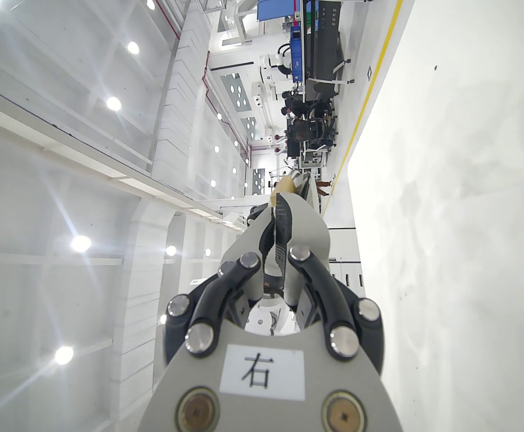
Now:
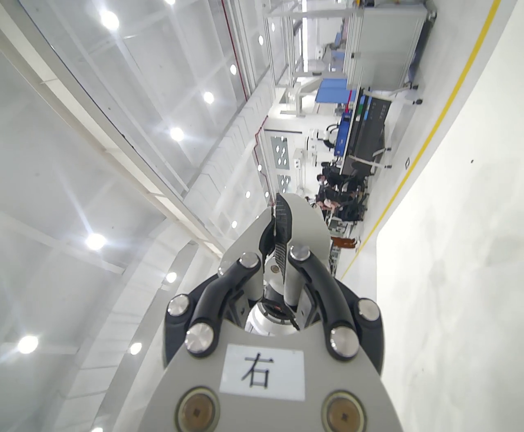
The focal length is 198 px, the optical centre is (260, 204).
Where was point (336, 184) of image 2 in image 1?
[303, 113]
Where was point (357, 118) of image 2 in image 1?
[308, 31]
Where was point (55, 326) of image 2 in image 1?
[81, 330]
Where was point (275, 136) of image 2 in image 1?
[225, 74]
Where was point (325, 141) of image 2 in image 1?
[280, 67]
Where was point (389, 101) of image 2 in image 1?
[339, 2]
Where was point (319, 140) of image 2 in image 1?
[273, 67]
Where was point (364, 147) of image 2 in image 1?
[323, 64]
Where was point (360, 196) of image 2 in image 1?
[328, 120]
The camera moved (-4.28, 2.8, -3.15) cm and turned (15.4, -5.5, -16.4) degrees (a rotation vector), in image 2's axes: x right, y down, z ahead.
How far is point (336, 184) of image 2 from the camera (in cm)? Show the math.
In image 1: (303, 113)
Lens distortion: small
With the camera's turn undone = (303, 113) rotated by (-15.4, 5.5, 16.4) degrees = (335, 187)
Parallax in y = 187 − 184 = 3 px, too small to triangulate
Depth by eye ≈ 393.5 cm
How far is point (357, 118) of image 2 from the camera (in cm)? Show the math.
In image 1: (308, 31)
Lens distortion: too large to triangulate
Depth by eye ≈ 255.5 cm
